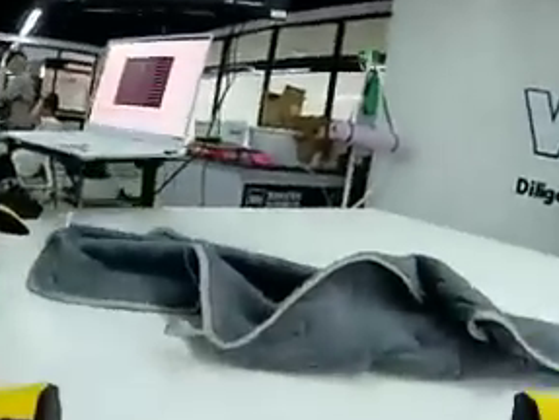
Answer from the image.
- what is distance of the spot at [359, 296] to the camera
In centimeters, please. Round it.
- 35 centimeters
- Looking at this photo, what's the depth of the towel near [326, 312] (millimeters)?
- 342 millimeters
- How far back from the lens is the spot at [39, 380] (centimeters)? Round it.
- 23 centimeters
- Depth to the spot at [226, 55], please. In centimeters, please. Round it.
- 536 centimeters
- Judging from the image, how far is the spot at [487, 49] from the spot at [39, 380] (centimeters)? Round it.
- 308 centimeters
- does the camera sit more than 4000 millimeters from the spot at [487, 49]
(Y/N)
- N
